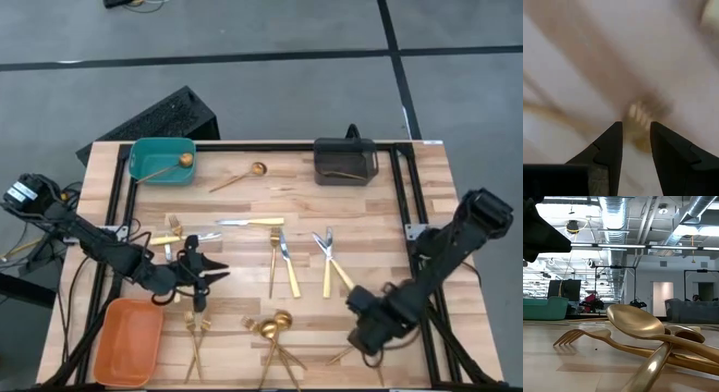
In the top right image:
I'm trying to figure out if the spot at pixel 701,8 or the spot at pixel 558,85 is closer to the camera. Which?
spot at pixel 701,8
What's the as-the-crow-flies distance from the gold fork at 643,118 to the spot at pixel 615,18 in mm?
84
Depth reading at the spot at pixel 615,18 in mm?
131
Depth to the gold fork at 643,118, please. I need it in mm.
157
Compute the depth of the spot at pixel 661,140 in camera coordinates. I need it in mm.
83
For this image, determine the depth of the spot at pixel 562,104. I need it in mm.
155
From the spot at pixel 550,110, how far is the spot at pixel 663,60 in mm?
106
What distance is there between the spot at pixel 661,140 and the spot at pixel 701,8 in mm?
103
